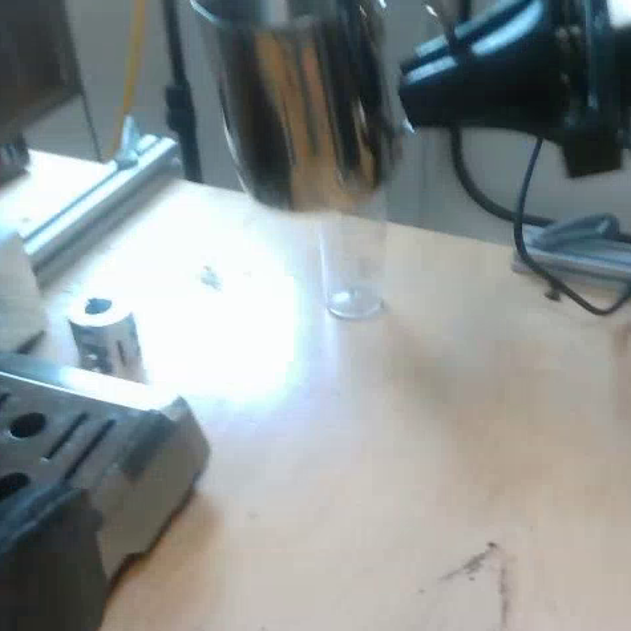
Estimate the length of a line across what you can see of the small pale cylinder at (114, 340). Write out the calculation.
Physical size ≈ 3.8 cm
Endpoints: (76, 347), (137, 336)
Size in pixels = √((137 − 76)² + (347 − 336)²) = 62 px
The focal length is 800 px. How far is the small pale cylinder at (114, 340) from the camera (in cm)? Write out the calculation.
Depth = focal length × physical size ÷ size in pixels = 800 × 3.8 ÷ 62 = 49.0 cm
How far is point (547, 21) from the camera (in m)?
0.308
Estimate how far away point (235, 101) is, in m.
0.354
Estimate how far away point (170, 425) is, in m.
0.422
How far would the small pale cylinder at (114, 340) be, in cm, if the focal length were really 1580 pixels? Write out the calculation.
Depth = focal length × physical size ÷ size in pixels = 1580 × 3.8 ÷ 62 = 96.8 cm
